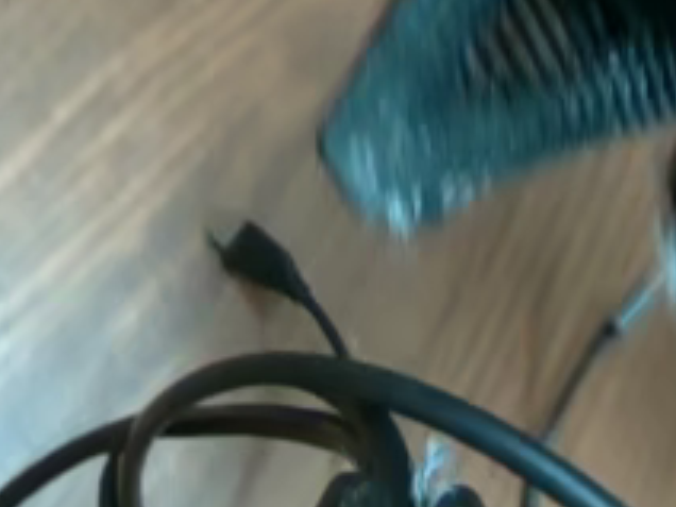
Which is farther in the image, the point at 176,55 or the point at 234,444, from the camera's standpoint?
the point at 176,55

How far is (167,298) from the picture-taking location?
384 mm

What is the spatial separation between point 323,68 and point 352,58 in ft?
0.047

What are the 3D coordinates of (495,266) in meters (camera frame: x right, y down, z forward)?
(0.066, 0.005, 0.430)

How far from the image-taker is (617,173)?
46.2 centimetres

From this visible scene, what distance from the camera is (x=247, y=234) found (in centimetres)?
39.8

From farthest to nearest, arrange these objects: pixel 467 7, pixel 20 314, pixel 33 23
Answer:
pixel 33 23 → pixel 20 314 → pixel 467 7

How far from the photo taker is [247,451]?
37.8cm

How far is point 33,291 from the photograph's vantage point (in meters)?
0.371

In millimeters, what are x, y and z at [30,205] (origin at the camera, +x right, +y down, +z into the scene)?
(-109, -18, 378)

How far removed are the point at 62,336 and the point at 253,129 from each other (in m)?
0.108

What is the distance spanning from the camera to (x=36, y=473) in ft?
1.136

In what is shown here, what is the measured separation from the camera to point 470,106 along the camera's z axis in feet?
0.496

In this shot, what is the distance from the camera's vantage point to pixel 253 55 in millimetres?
423

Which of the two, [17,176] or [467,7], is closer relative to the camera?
[467,7]

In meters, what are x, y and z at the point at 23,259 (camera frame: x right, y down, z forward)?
(-0.109, 0.001, 0.373)

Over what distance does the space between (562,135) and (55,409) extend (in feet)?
0.827

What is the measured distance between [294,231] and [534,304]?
0.345ft

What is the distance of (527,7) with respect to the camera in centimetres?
15.5

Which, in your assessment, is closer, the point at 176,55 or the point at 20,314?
the point at 20,314

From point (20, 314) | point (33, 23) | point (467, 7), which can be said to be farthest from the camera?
point (33, 23)

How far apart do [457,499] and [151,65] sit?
344mm
